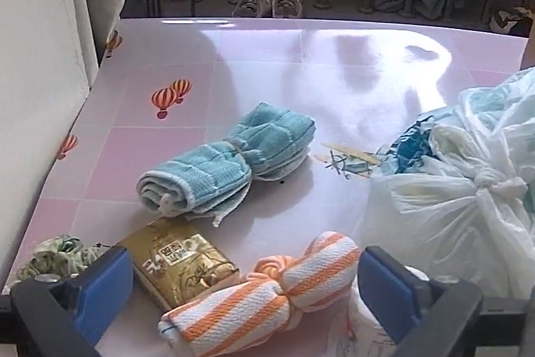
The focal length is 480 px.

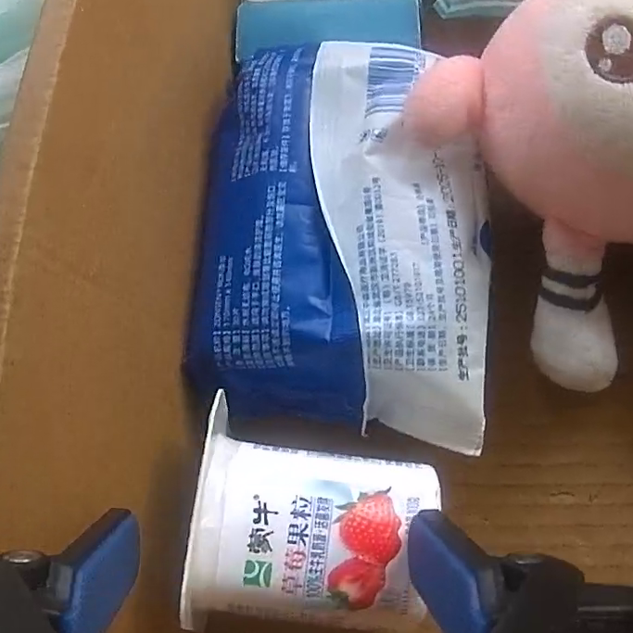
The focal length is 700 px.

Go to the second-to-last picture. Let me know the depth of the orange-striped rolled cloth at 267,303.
26.3 centimetres
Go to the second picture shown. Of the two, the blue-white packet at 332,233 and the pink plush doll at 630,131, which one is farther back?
The blue-white packet
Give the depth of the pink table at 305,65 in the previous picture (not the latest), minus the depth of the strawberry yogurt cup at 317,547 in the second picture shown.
39.6 centimetres
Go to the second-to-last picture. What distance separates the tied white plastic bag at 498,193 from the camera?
26.7 centimetres
